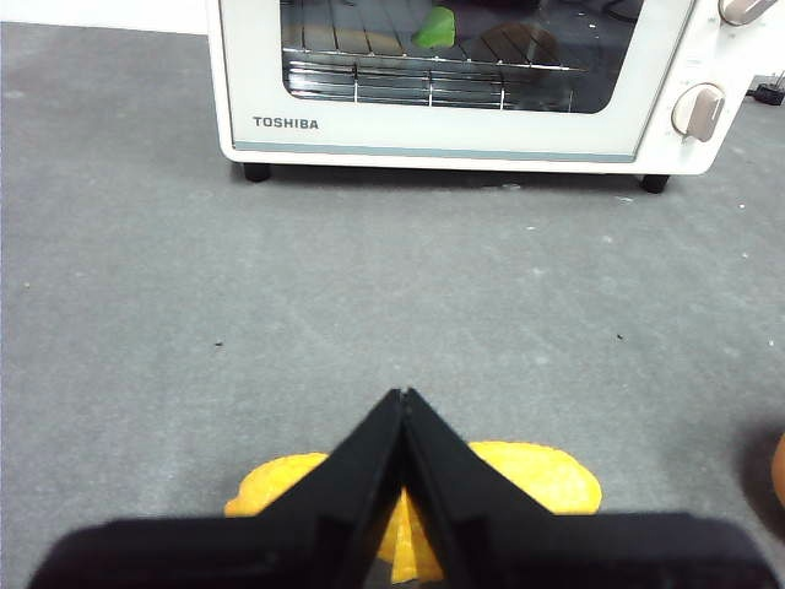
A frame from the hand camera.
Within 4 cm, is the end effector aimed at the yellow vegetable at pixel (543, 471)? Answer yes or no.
no
